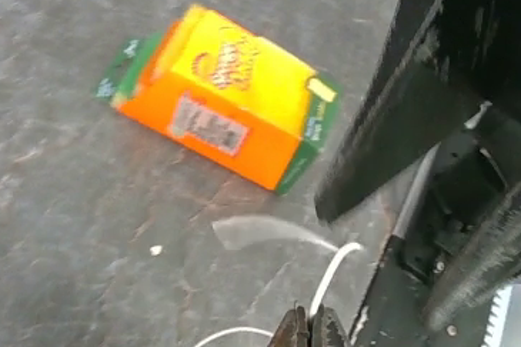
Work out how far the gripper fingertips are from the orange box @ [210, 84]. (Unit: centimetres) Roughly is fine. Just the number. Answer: 26
